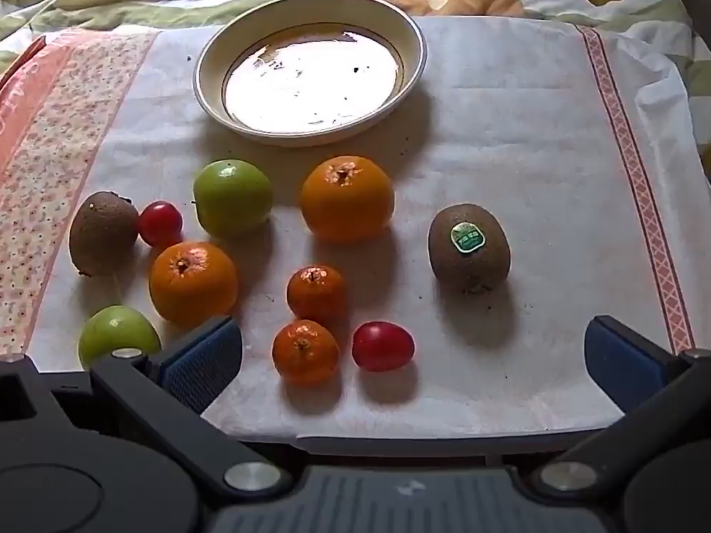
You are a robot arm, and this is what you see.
The red tomato at pixel (383, 347) width?
A) 6.2 centimeters
B) 3.7 centimeters
B
Figure out whether the bowl or the sticker is nearer the camera.
A) the bowl
B) the sticker
B
